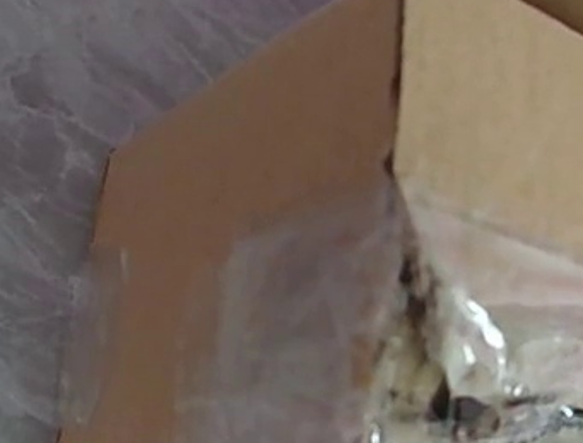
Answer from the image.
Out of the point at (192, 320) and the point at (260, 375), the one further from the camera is the point at (192, 320).
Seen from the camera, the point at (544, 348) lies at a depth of 10.0 cm.
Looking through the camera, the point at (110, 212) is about 21.5 cm away.
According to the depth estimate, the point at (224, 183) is 13.7 cm from the camera.
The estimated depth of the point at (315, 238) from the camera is 10.2 cm.
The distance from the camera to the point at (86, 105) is 23.8 cm.
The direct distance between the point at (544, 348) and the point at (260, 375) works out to 4.2 cm.
